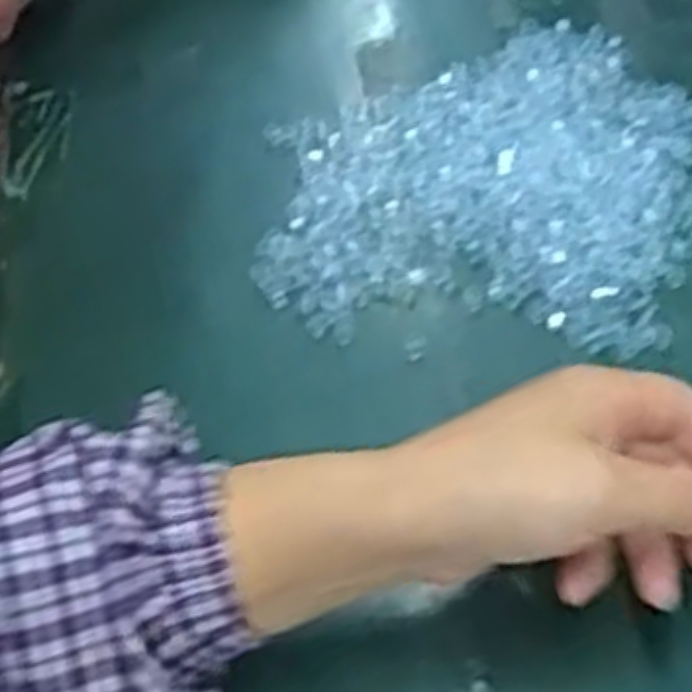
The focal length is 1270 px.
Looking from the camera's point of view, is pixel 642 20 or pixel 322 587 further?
pixel 642 20

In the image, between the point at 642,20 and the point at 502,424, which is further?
the point at 642,20

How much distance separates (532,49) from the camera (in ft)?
2.210

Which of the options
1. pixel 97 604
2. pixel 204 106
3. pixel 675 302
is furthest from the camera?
pixel 204 106

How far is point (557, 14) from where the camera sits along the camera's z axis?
0.697m

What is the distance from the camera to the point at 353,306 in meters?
0.593

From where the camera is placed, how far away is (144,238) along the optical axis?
62.6cm

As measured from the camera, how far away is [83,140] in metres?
0.678

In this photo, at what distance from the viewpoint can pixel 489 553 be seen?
16.86 inches

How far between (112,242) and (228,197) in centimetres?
6.0

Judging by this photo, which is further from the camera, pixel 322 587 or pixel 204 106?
pixel 204 106

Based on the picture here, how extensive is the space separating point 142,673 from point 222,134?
0.336 meters

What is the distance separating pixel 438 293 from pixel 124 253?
15.4 centimetres

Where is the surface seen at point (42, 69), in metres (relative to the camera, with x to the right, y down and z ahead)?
(-0.176, -0.160, 0.731)

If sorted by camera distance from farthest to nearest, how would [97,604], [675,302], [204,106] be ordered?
[204,106]
[675,302]
[97,604]

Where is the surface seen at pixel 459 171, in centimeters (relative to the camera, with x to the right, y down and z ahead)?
(5.6, -8.7, 62.4)

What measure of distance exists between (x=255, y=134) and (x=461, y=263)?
139 mm

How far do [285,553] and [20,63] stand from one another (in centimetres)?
43.2

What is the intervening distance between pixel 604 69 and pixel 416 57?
0.104 meters

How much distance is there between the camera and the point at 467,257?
600 millimetres

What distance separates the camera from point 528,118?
63.9 cm

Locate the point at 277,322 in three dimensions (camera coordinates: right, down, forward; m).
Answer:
(-0.031, -0.012, 0.593)

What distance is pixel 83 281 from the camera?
2.028 feet
